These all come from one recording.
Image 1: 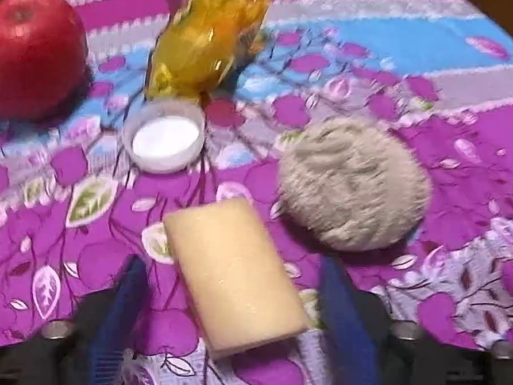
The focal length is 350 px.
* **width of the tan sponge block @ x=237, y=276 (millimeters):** 30
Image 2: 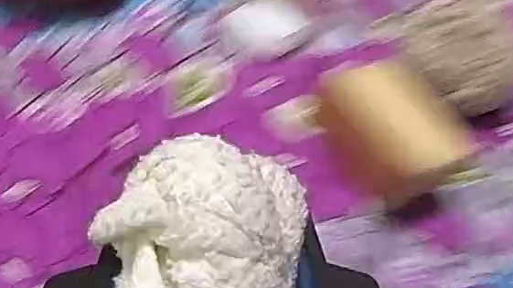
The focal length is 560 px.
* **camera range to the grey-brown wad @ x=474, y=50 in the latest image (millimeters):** 203
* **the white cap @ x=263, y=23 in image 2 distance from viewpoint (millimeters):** 250
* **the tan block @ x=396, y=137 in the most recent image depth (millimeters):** 177
